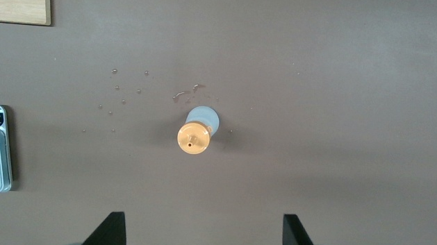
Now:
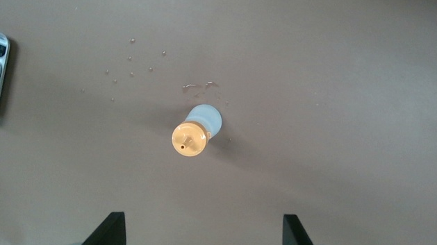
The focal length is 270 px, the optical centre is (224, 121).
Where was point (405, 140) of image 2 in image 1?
[387, 79]
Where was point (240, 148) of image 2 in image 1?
[243, 135]
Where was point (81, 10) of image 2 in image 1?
[60, 59]
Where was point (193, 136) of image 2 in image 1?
[196, 134]
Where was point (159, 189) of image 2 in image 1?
[182, 198]
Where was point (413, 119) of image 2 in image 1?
[387, 58]
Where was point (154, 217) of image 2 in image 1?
[186, 226]
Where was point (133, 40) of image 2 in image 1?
[115, 70]
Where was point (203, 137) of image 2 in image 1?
[206, 132]
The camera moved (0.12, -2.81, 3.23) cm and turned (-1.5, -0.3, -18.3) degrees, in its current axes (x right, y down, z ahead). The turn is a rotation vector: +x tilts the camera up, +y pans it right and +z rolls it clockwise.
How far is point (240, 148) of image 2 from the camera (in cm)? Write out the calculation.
Same point in image 1: (243, 135)
Lens distortion: small
With the camera's turn undone = (243, 135) rotated by (1.5, 0.3, 18.3) degrees = (240, 134)
Shift in y = 134 - 148 = -14 px
Pixels from centre = 134 - 121 = 13 px
Depth = (focal length * move down - pixels from centre * move ahead) / shift = (270 * (-2.81) - 13 * 3.23) / (-14) = (-758.7 - 41.99) / (-14) = -800.69 / (-14) = 57.2 cm
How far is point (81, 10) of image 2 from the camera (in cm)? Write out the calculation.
Same point in image 1: (60, 59)
Lens distortion: small
With the camera's turn undone = (60, 59) rotated by (1.5, 0.3, 18.3) degrees = (89, 3)
Shift in x = 89 - 81 = 8 px, too small to triangulate
Depth ~ 54.4 cm
